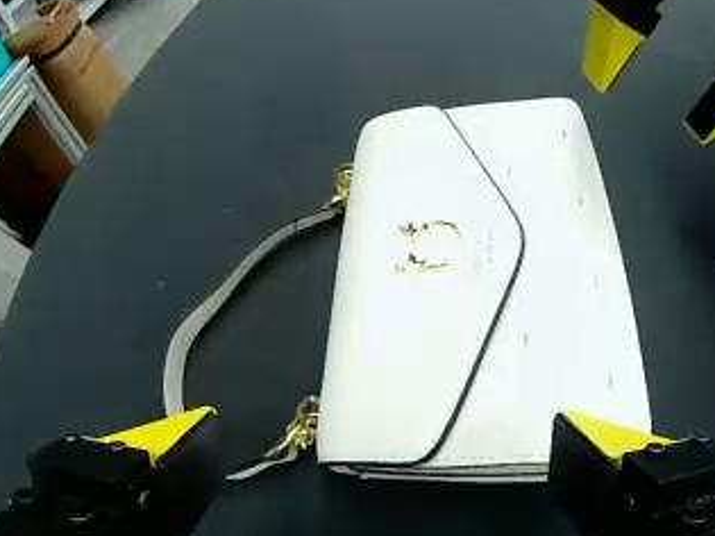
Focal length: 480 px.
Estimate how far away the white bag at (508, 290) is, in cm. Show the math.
Actual size ≈ 13.5 cm
Edge pixels: (334, 290), (627, 290)
Apparent size = 627 - 334 = 293 px
Depth = focal length × actual size / apparent size = 480 × 13.5 / 293 = 22.1 cm
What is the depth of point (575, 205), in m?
0.220
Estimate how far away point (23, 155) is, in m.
1.044
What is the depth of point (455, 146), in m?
0.254
